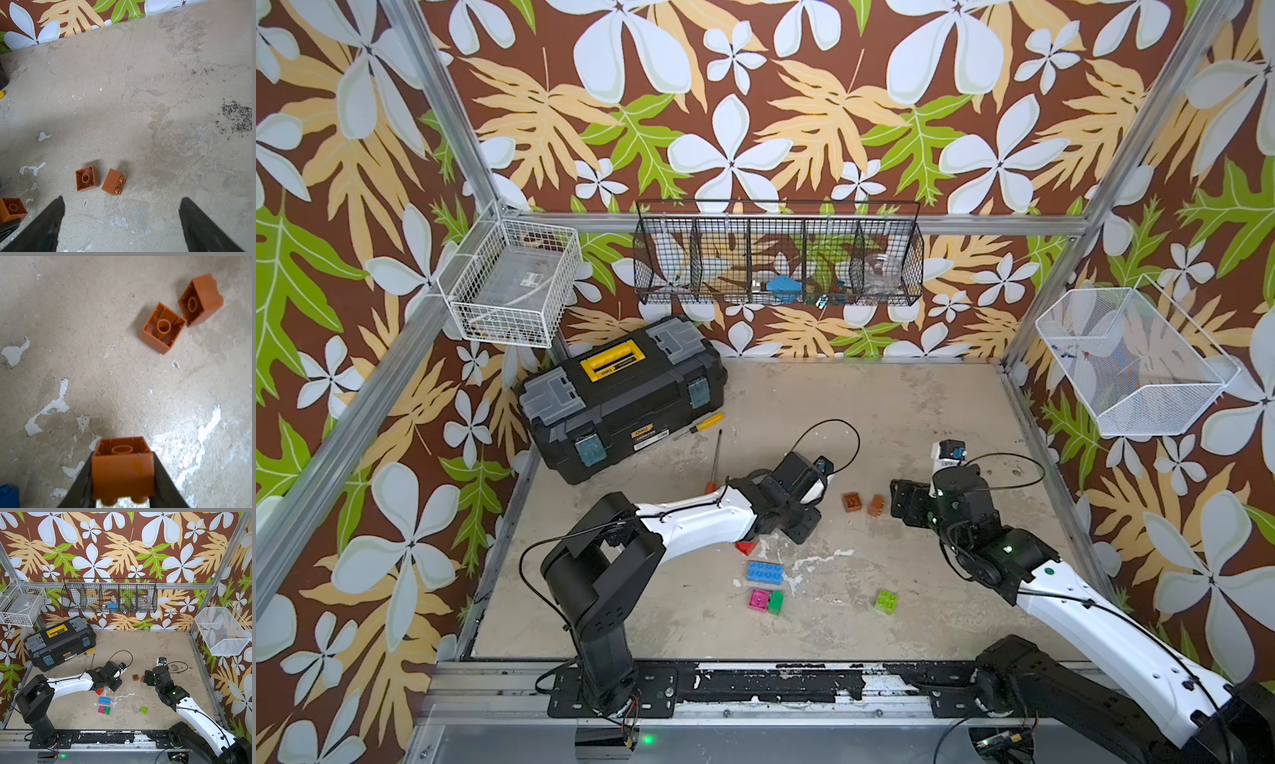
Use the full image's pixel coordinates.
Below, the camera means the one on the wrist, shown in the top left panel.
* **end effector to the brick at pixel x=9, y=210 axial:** 0.063 m
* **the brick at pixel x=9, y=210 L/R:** left
